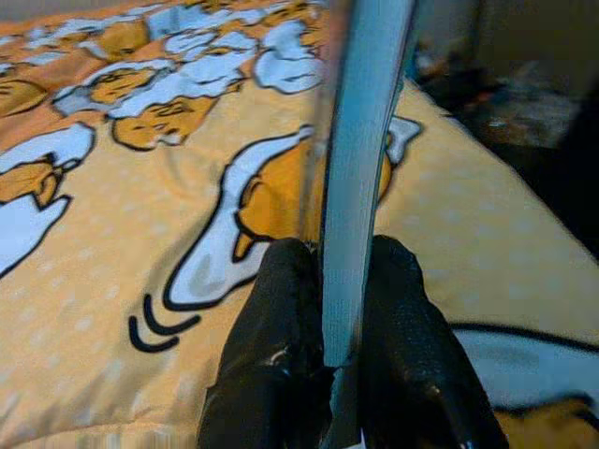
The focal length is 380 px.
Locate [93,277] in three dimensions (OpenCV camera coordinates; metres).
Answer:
(-0.146, 0.040, 0.267)

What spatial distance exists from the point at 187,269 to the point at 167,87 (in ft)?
1.132

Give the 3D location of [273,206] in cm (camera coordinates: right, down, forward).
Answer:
(-2.0, -1.1, 28.9)

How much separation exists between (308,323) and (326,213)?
19 mm

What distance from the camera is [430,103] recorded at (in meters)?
0.416

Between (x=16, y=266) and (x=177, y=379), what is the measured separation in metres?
0.177

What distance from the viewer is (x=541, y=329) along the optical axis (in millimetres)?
218

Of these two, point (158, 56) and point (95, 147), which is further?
point (158, 56)

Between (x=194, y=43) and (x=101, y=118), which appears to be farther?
(x=194, y=43)

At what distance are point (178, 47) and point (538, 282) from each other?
0.679 metres

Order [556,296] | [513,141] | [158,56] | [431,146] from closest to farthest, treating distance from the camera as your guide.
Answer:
[556,296] → [431,146] → [158,56] → [513,141]

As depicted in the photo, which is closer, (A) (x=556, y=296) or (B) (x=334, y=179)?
(B) (x=334, y=179)

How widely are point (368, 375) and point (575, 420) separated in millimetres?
222

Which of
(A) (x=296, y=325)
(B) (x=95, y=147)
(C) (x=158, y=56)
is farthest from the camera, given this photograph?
(C) (x=158, y=56)

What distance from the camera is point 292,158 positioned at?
32.8 cm

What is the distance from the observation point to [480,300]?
223 mm

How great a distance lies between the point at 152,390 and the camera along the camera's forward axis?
0.695ft

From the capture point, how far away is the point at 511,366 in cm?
20.9

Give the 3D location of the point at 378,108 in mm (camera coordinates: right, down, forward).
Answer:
(13, -18, 61)

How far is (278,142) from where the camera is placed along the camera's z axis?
0.351m

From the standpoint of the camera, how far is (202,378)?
0.700ft

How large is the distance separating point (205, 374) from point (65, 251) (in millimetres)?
163

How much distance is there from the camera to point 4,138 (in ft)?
1.536
